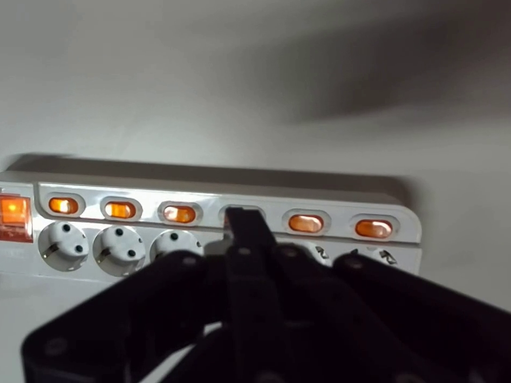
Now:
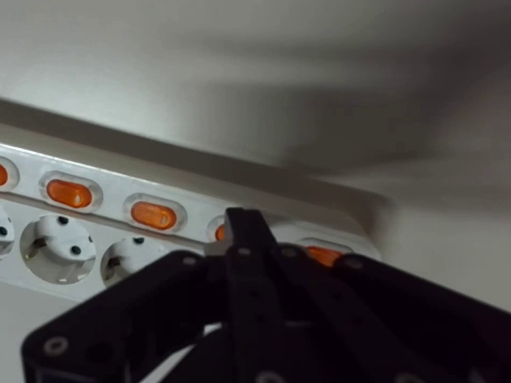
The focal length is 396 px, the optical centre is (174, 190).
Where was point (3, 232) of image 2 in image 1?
[132, 254]
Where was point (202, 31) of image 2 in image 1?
[248, 87]
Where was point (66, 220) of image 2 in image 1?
[176, 236]
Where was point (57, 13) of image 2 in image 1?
[148, 96]
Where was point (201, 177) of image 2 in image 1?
[268, 187]
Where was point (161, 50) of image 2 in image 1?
[222, 106]
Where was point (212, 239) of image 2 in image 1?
[286, 228]
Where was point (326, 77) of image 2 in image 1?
[345, 99]
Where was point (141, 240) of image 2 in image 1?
hidden
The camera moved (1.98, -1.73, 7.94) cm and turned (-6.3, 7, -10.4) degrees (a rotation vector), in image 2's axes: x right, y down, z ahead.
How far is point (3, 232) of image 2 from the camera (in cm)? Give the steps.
Match in image 1: (132, 254)
Lens distortion: small
Corrected for the turn = (132, 254) rotated by (6.3, -7, 10.4) degrees = (76, 198)
Parallax in x = 76 − 3 = 73 px
Pixels from centre = 76 − 174 = -98 px
Depth = (focal length × move right − pixels from centre × move ahead) ÷ parallax = (396 × 1.98 − (-98) × 7.94) ÷ 73 = (784.08 − (-778.12)) ÷ 73 = 1562.2 ÷ 73 = 21.4 cm
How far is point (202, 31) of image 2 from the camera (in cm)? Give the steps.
Match in image 1: (248, 87)
Lens distortion: small
Corrected for the turn = (248, 87) rotated by (6.3, -7, 10.4) degrees = (222, 53)
Parallax in y = 53 − 31 = 22 px
Pixels from centre = 53 − 190 = -137 px
Depth = (focal length × move down − pixels from centre × move ahead) ÷ parallax = (396 × (-1.73) − (-137) × 7.94) ÷ 22 = (-685.08 − (-1087.78)) ÷ 22 = 402.7 ÷ 22 = 18.3 cm
